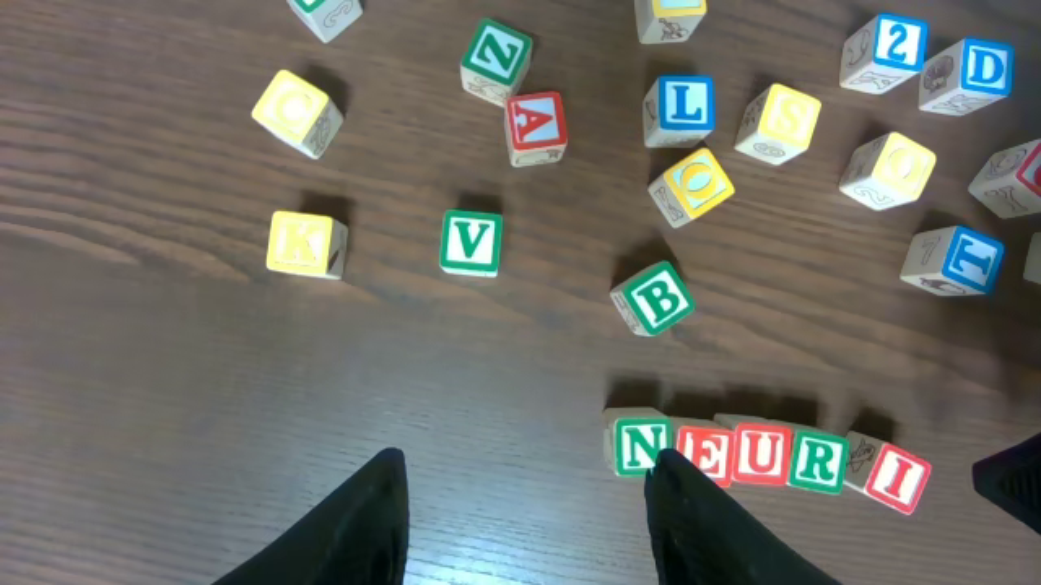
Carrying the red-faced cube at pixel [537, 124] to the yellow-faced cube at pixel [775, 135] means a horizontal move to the right in the frame.
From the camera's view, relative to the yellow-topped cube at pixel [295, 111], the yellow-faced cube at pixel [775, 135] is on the right.
